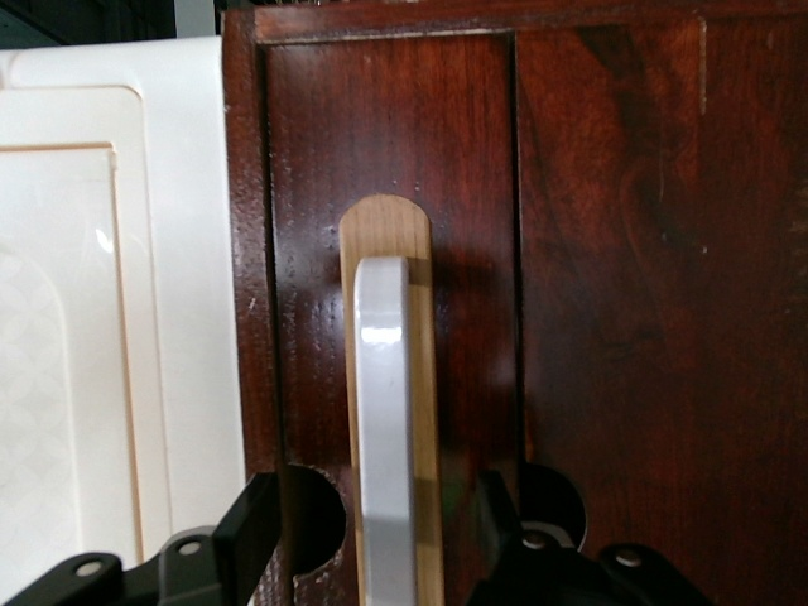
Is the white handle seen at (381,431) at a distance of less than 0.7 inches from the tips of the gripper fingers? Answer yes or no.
No
